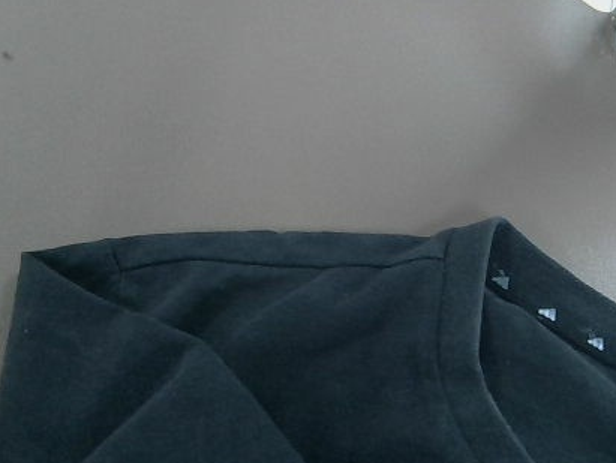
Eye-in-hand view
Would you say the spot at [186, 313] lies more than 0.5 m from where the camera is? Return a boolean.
False
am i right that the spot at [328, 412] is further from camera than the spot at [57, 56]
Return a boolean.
False
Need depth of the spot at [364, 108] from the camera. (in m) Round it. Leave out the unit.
0.30
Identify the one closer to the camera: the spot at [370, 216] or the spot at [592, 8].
spot at [370, 216]
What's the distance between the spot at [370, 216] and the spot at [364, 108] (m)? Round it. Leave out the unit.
0.05
